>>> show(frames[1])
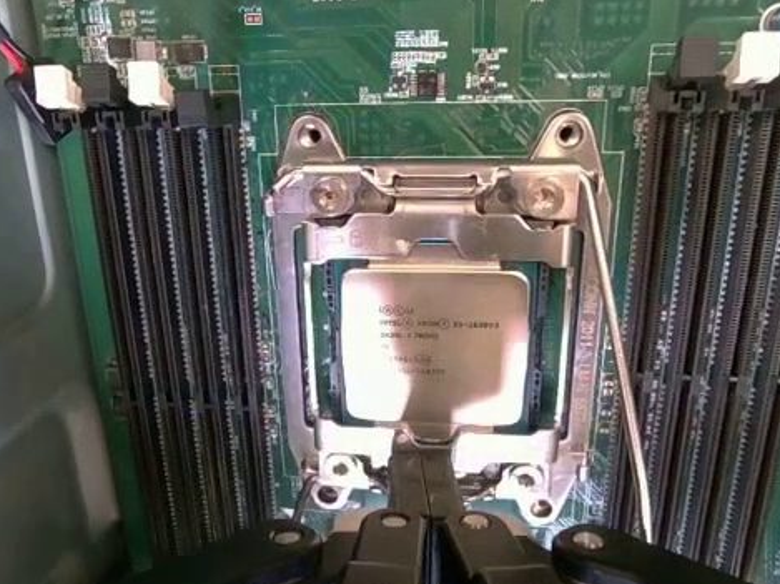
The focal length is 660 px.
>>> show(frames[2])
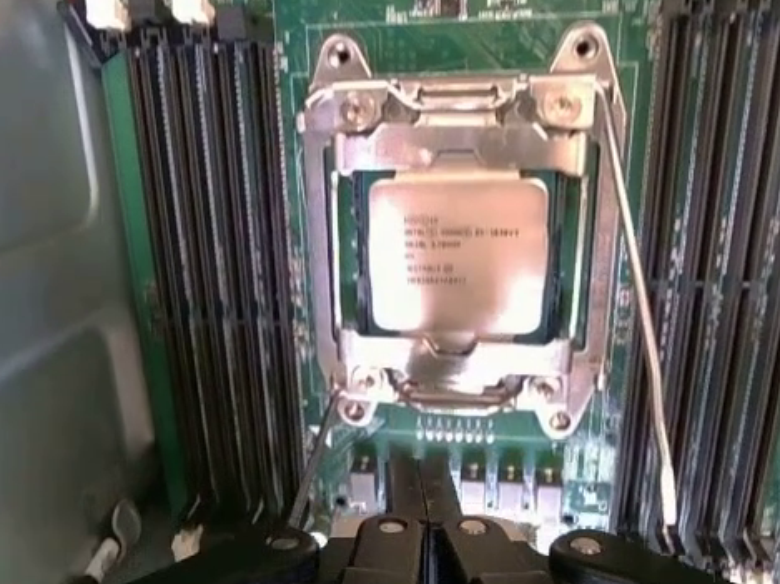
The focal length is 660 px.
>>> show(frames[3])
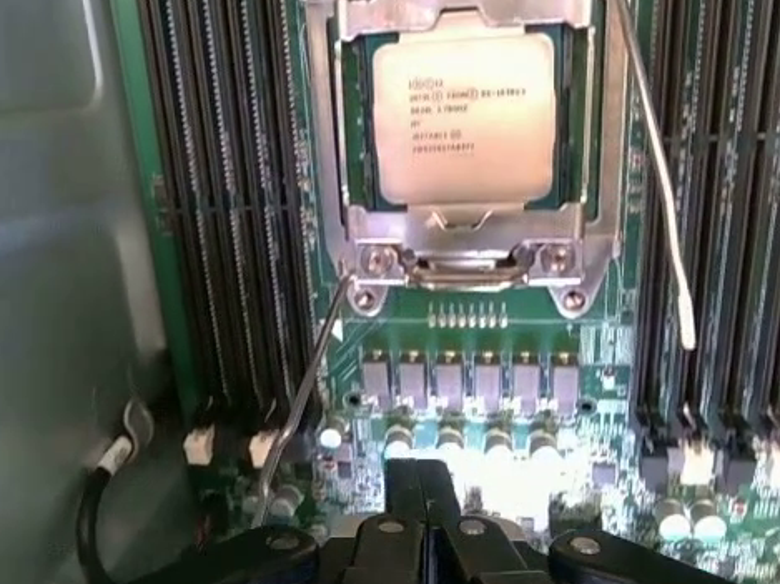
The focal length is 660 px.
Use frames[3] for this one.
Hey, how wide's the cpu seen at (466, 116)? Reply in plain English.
The width of the cpu seen at (466, 116) is 43 millimetres.
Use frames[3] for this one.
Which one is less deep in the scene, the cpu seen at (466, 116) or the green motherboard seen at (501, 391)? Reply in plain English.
Depth-wise, of the cpu seen at (466, 116) and the green motherboard seen at (501, 391), the nearer is the cpu.
